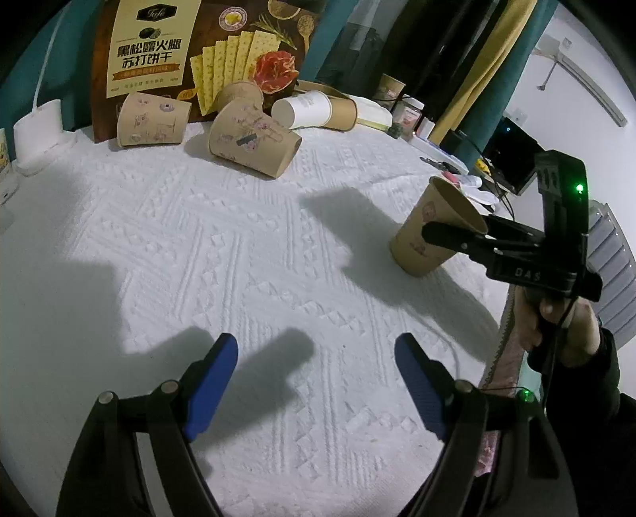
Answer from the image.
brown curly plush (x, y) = can't see any brown curly plush
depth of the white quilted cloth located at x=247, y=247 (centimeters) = 18.7
